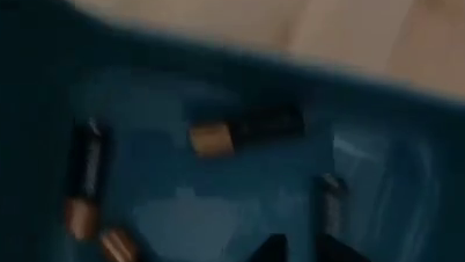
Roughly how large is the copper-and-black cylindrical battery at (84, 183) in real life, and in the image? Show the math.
Real span ~ 5.4 cm
Edge pixels: (77, 238), (94, 121)
Span in the image = sqrt((94 - 77)**2 + (238 - 121)**2) = 118 px
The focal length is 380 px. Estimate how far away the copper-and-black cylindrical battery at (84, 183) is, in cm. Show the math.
Distance from the camera = focal length * real span / span in the image = 380 * 5.4 / 118 = 17.4 cm
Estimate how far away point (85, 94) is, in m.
0.16
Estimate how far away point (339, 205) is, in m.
0.18
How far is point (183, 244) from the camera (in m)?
0.18
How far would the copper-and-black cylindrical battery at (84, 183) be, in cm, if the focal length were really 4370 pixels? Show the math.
Distance from the camera = focal length * real span / span in the image = 4370 * 5.4 / 118 = 200.0 cm
